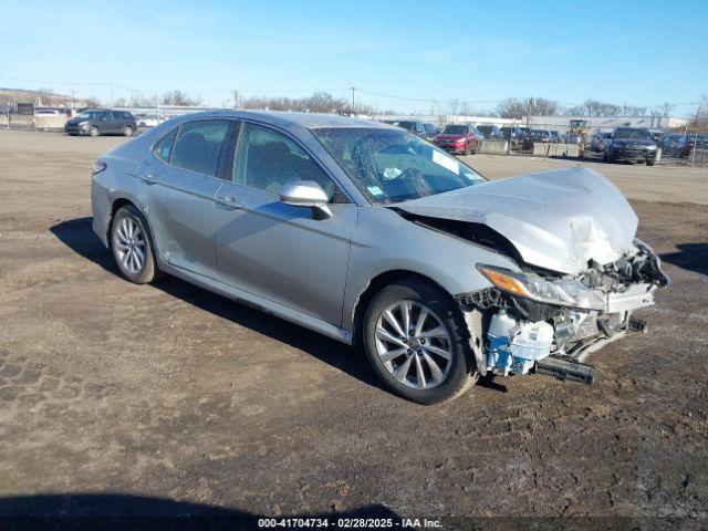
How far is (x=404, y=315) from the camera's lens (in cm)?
382

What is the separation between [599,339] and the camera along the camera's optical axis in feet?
13.2

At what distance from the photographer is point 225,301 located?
570cm

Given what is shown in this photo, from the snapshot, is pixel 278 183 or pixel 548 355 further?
pixel 278 183

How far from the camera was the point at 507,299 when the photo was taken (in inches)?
136

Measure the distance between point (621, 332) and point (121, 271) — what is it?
183 inches

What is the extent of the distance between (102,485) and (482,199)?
2738mm

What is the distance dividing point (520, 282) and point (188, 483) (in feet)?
6.65

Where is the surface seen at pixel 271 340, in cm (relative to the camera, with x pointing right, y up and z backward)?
(-64, -58, -481)

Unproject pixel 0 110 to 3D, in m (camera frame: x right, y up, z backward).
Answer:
(-35.73, 15.71, -62.19)

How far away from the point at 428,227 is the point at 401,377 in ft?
3.18

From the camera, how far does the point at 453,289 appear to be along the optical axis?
11.7ft

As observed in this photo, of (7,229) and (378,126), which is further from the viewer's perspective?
(7,229)

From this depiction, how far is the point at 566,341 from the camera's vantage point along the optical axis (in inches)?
146

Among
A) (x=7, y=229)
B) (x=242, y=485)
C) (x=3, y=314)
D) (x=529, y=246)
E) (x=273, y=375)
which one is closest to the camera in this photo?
(x=242, y=485)

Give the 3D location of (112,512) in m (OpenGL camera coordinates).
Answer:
(-1.09, -1.11, -2.77)

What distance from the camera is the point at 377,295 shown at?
154 inches

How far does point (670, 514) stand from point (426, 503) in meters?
1.13

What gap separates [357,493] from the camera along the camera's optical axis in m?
2.96

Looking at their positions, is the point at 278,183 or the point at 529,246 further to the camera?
the point at 278,183

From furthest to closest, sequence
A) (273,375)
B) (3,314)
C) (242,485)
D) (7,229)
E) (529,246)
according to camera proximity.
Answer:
(7,229), (3,314), (273,375), (529,246), (242,485)

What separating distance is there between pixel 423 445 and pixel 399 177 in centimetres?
198

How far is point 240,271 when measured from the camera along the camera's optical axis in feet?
15.5
